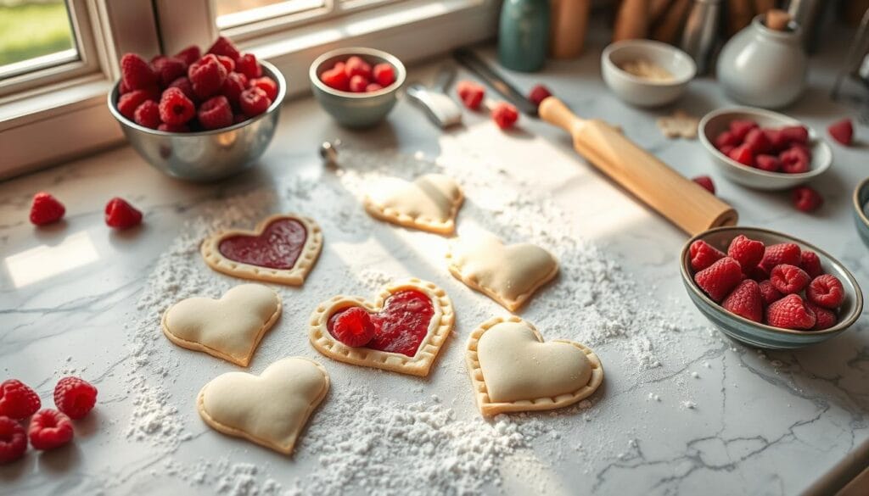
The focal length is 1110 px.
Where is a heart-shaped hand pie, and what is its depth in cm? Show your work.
Location: (392, 329)
Opposite edges: (309, 337), (455, 319)
Size in the image = √((455 − 309)² + (337 − 319)²) = 147 px
Actual size ≈ 11.2 cm
Distance = focal length × actual size ÷ size in the image = 1110 × 11.2 ÷ 147 = 84.6 cm
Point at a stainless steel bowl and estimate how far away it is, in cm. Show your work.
Location: (206, 144)
Opposite edges: (133, 147), (274, 130)
Size in the image = √((274 − 133)² + (147 − 130)²) = 142 px
Actual size ≈ 11.7 cm
Distance = focal length × actual size ÷ size in the image = 1110 × 11.7 ÷ 142 = 91.5 cm
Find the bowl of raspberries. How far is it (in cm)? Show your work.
Location: (199, 109)
Opposite edges: (109, 108), (279, 109)
Size in the image = √((279 − 109)² + (109 − 108)²) = 170 px
Actual size ≈ 13.9 cm
Distance = focal length × actual size ÷ size in the image = 1110 × 13.9 ÷ 170 = 90.8 cm
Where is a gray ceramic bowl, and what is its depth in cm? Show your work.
Location: (758, 329)
Opposite edges: (680, 267), (855, 319)
Size in the image = √((855 − 680)² + (319 − 267)²) = 183 px
Actual size ≈ 13.6 cm
Distance = focal length × actual size ÷ size in the image = 1110 × 13.6 ÷ 183 = 82.5 cm
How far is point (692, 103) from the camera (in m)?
1.125
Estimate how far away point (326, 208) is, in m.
0.958
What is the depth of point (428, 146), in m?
1.042
